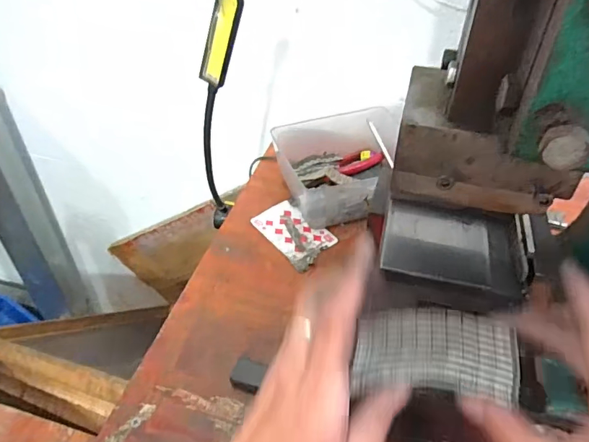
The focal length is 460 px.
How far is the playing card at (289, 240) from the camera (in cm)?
50.3
